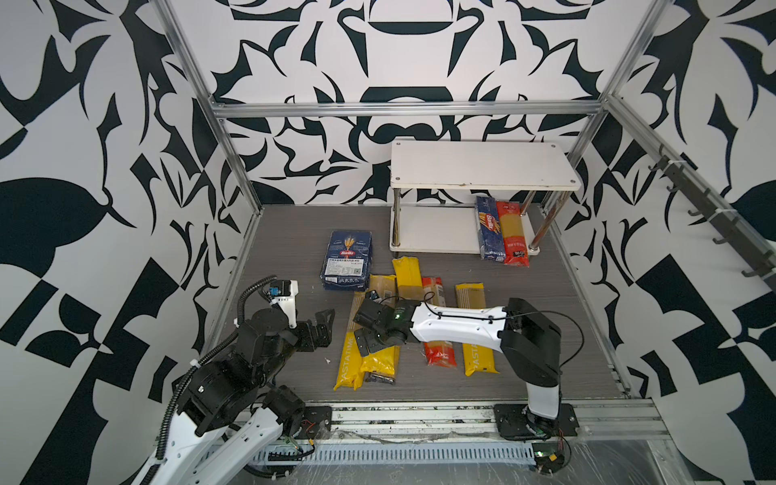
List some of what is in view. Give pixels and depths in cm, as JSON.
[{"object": "red yellow spaghetti bag", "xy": [514, 244], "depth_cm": 98.4}, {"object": "white slotted cable duct", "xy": [497, 455], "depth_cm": 71.2}, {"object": "small circuit board", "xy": [552, 455], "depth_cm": 71.3}]
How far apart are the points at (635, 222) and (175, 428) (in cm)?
108.9
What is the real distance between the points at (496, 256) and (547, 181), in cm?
27.5
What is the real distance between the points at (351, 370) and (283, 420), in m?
0.20
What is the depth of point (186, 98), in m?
0.88
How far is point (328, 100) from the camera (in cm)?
94.6
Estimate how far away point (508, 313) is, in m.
0.50
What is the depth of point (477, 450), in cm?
71.5
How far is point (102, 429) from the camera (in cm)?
59.1
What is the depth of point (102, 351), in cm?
60.1
